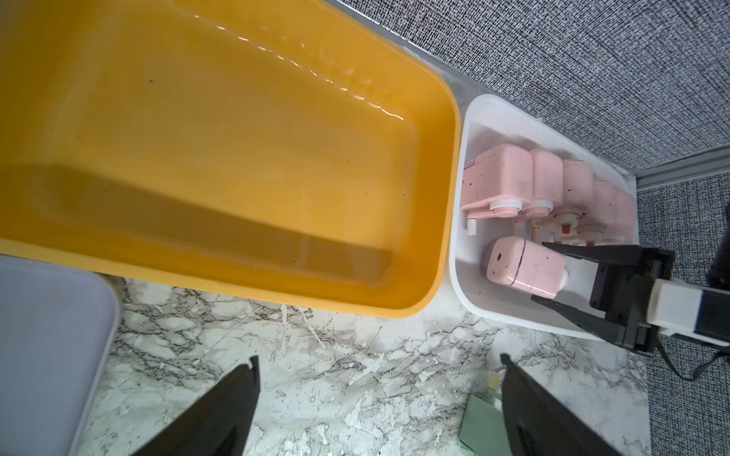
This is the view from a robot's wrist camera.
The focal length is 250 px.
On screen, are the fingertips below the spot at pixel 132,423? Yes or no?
No.
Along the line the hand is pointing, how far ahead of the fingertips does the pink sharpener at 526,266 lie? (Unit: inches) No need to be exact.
7
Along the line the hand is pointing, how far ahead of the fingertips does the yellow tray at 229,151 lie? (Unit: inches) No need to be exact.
8
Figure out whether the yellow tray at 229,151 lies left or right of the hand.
left
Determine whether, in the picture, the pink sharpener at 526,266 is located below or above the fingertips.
Above.
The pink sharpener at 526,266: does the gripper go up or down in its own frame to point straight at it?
down
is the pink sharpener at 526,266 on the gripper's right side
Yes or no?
Yes.
